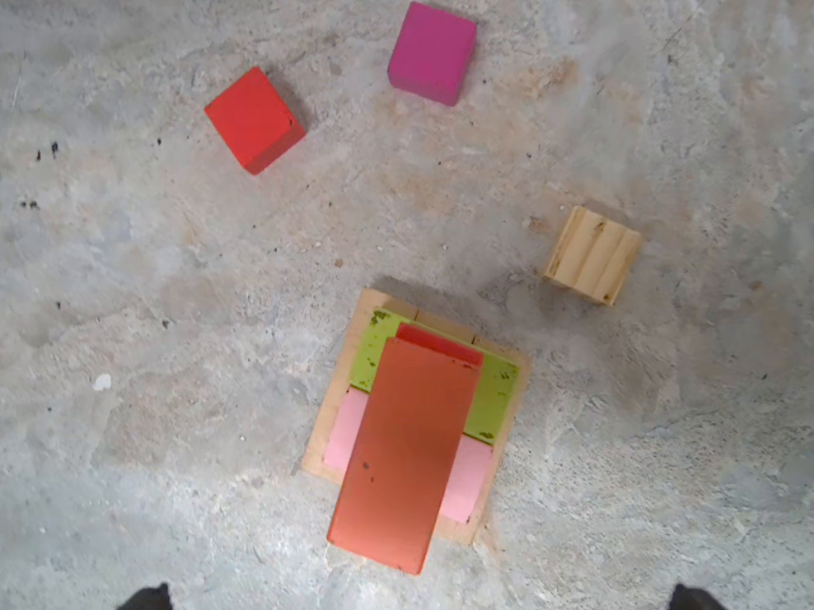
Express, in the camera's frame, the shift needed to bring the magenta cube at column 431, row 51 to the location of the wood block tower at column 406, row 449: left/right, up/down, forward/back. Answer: 0.9 centimetres to the left, then 13.9 centimetres down, then 6.8 centimetres back
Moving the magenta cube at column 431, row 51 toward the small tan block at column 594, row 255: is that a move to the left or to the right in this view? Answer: right
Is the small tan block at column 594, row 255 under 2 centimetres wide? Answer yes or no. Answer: no
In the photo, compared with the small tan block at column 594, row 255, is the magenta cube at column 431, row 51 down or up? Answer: up
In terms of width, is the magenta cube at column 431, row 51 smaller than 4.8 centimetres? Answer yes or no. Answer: yes
